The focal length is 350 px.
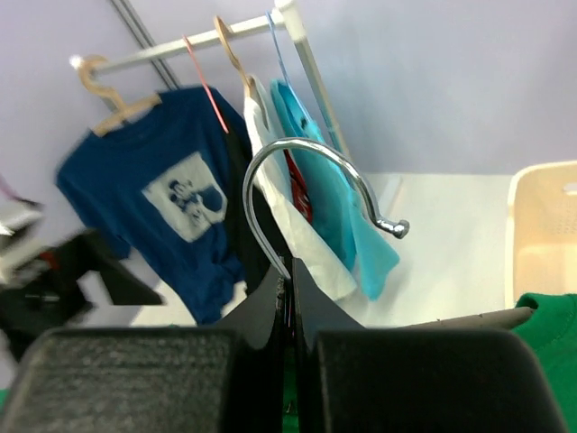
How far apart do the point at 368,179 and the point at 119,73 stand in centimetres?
69.3

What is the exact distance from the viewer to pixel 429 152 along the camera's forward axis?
0.83 m

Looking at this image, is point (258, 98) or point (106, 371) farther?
point (258, 98)

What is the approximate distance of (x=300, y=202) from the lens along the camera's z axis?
77.5 cm

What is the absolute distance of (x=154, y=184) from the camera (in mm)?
866

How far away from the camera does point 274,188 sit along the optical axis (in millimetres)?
486

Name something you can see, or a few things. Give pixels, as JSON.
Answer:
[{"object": "hanger", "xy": [295, 142]}]

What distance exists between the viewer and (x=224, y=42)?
53.1 cm

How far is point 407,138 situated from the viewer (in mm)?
831

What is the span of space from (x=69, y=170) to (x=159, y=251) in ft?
0.91

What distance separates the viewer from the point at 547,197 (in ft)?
1.86

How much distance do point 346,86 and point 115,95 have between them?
0.51 meters

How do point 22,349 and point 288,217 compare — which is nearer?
point 22,349

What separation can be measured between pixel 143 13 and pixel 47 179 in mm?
461

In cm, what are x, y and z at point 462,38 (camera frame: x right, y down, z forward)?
(30.0, -32.2, 61.7)

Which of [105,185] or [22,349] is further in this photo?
[105,185]

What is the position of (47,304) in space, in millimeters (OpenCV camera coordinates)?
(-248, 85, 353)

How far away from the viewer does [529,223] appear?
0.60 metres
